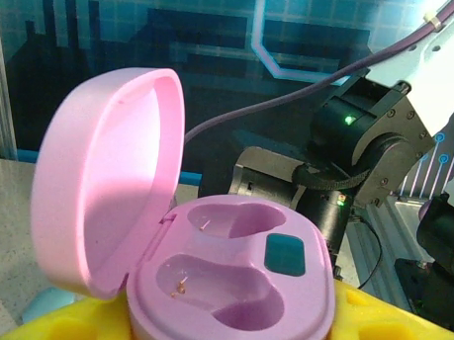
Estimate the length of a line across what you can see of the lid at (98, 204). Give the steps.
Real span ≈ 4.0 cm
Endpoints: (76, 290), (134, 68)
Span in pixels = √((134 − 76)² + (290 − 68)²) = 229 px
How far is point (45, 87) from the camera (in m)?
0.745
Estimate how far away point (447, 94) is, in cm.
28.6
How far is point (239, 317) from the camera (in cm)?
7.2
